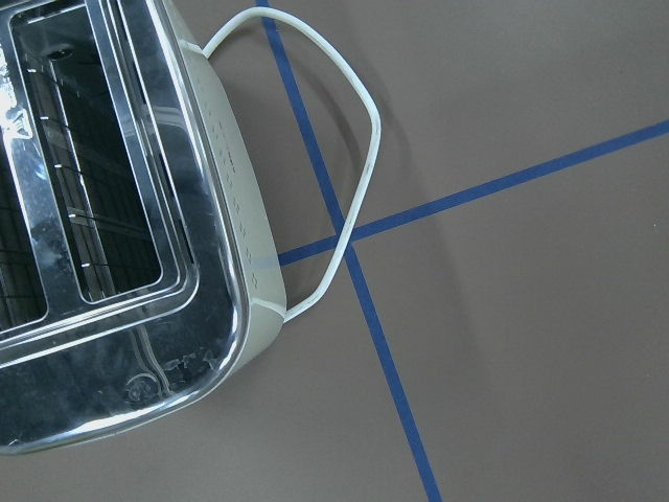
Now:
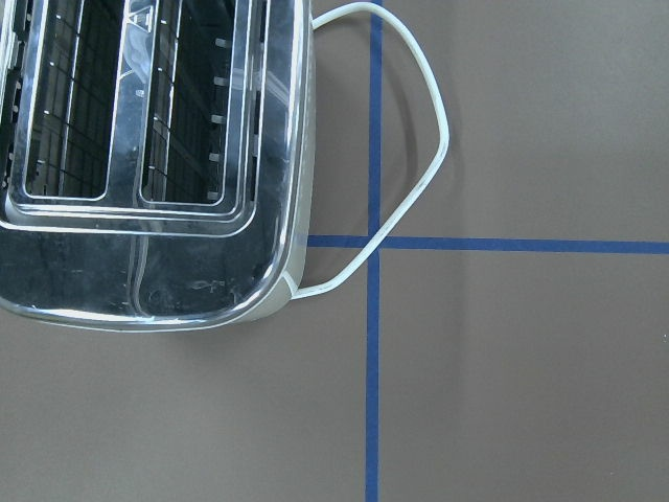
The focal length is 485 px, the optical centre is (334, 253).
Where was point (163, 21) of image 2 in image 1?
[44, 117]
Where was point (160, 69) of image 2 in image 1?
[58, 165]
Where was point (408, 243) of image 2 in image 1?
[377, 227]
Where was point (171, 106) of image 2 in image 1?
[87, 195]
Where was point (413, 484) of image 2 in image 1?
[464, 454]
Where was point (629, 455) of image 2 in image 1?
[659, 351]
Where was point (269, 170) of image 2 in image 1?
[198, 229]
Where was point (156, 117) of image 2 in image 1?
[73, 214]
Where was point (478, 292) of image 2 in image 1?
[460, 249]
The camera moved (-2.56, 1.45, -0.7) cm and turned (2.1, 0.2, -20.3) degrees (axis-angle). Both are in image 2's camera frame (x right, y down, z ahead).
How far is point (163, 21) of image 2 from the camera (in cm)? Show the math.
Same point in image 1: (44, 117)
Lens distortion: small
Without the rotation = (44, 117) rotated by (-2.1, -0.2, 20.3) degrees = (107, 44)
Disparity in x = 107 - 163 = -56 px
Pixels from centre = 107 - 334 = -227 px
Depth = (focal length * move right - pixels from centre * move ahead) / disparity = (485 * (-2.56) - (-227) * (-0.7)) / (-56) = (-1241.6 - 158.9) / (-56) = -1400.5 / (-56) = 25.0 cm
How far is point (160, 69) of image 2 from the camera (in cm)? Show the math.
Same point in image 1: (58, 165)
Lens distortion: small
Without the rotation = (58, 165) rotated by (-2.1, -0.2, 20.3) degrees = (103, 93)
Disparity in x = 103 - 160 = -57 px
Pixels from centre = 103 - 334 = -231 px
Depth = (focal length * move right - pixels from centre * move ahead) / disparity = (485 * (-2.56) - (-231) * (-0.7)) / (-57) = (-1241.6 - 161.7) / (-57) = -1403.3 / (-57) = 24.6 cm
